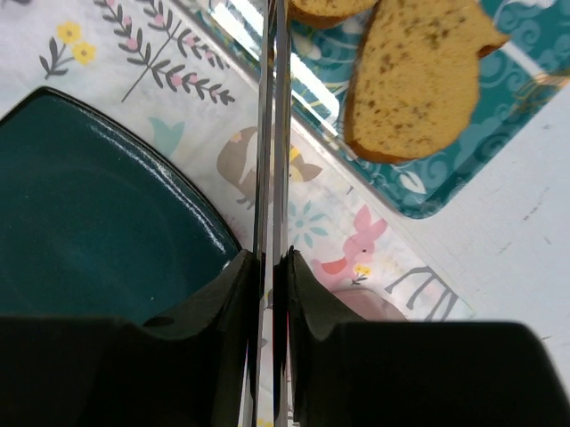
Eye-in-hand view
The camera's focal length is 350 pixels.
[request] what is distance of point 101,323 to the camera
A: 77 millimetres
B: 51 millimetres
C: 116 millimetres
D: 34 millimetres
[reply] D
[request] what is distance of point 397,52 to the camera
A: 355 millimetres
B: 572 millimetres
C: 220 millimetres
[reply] C
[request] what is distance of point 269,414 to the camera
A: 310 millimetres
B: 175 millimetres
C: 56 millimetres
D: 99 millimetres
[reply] A
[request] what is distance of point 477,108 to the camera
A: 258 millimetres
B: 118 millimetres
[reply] A
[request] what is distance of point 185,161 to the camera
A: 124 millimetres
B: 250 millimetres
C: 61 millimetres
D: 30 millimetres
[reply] B
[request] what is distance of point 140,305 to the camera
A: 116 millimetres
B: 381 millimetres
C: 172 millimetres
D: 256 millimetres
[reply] D
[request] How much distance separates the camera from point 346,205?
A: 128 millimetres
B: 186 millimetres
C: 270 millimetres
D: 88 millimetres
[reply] C
